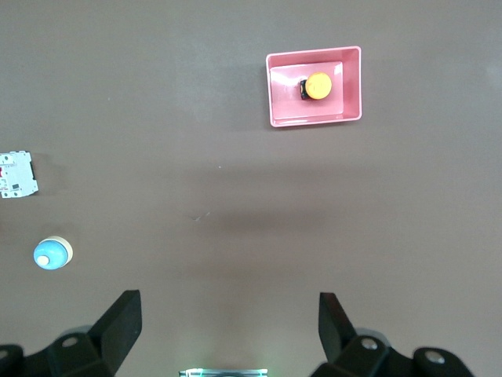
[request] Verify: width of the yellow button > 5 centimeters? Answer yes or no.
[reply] No.
